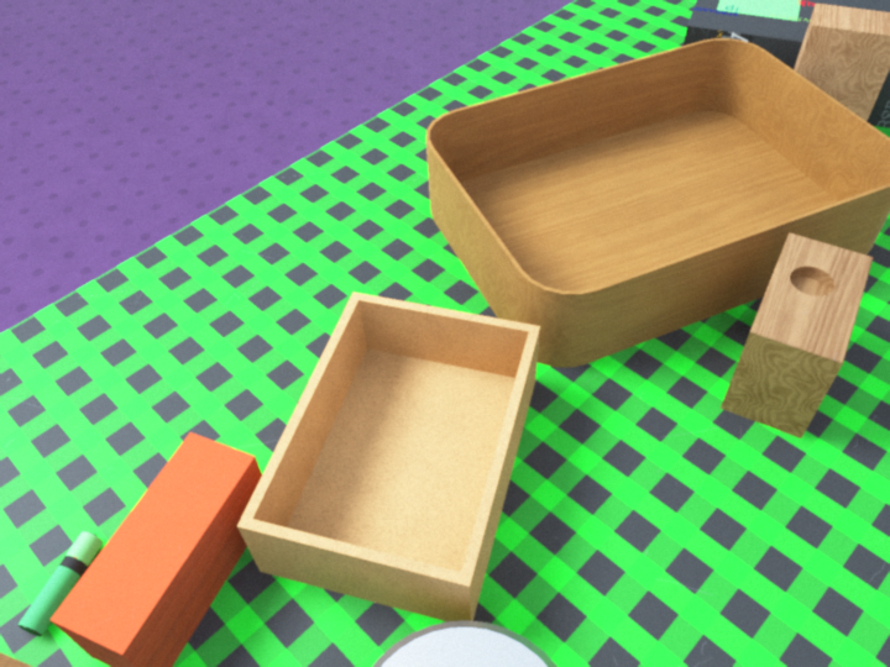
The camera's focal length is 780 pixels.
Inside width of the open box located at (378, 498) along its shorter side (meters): 0.09m
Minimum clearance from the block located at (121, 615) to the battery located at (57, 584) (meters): 0.02m
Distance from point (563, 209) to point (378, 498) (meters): 0.23m
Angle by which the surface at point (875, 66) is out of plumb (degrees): 0 deg
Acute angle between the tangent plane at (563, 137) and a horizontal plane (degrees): 90 deg
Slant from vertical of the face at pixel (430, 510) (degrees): 90 deg
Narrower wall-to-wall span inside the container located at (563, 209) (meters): 0.16m
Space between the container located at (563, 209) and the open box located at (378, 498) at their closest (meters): 0.01m
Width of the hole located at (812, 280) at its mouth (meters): 0.02m
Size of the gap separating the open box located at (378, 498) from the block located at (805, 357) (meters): 0.09m
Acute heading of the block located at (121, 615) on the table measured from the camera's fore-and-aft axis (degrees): 25 deg
